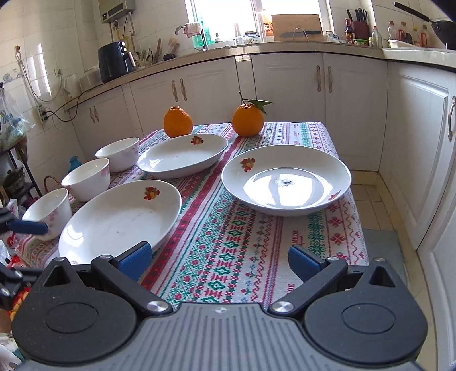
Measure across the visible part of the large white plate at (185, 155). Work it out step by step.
True size: about 17.4 cm
Edge pixels: (139, 167), (227, 145)
Size in the image = sqrt((227 - 139)^2 + (167 - 145)^2) = 91 px
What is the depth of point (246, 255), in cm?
21.4
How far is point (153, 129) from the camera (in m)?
1.390
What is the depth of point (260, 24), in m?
1.140
